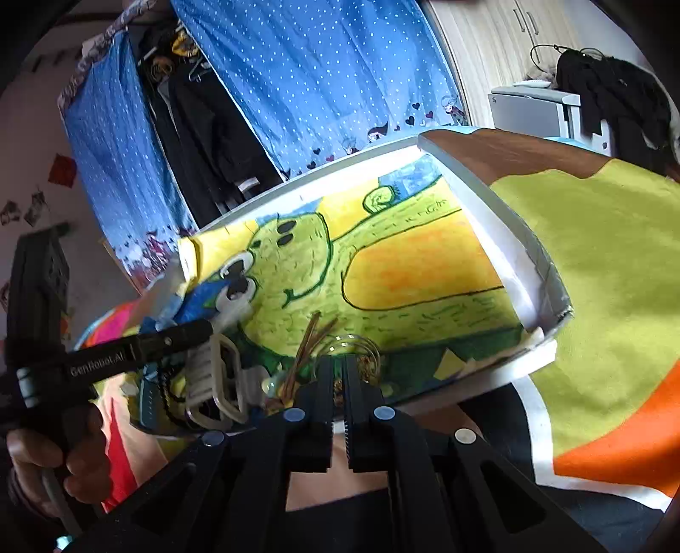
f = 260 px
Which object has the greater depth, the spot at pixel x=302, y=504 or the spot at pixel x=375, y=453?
The spot at pixel x=302, y=504 is farther.
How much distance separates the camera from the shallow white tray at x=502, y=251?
151 mm, roughly.
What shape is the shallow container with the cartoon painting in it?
It is roughly rectangular, with low raised sides.
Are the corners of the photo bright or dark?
The corners of the photo are dark.
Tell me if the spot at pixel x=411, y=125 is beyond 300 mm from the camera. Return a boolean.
True
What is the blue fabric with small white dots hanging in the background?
a curtain
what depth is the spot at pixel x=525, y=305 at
Roughly 129 mm from the viewpoint.
